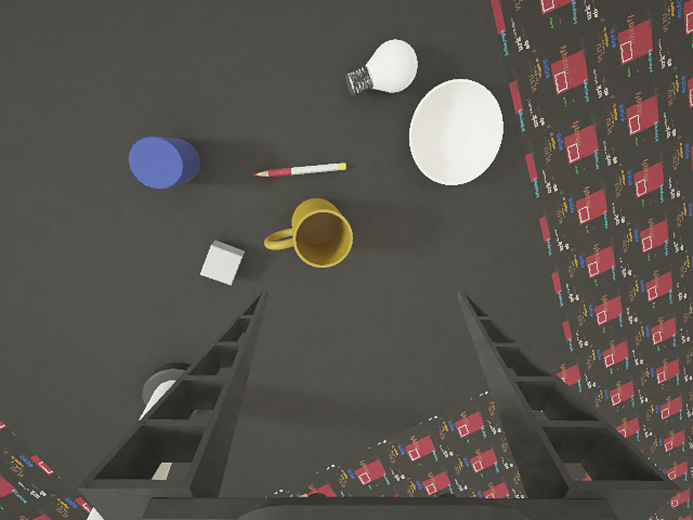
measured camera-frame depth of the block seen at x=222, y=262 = 18.0 inches
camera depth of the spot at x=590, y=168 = 60.1 inches
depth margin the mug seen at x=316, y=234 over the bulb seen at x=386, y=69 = 3.6 inches
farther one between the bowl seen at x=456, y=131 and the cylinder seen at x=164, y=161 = the bowl
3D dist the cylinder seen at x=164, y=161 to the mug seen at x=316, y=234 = 8.2 inches
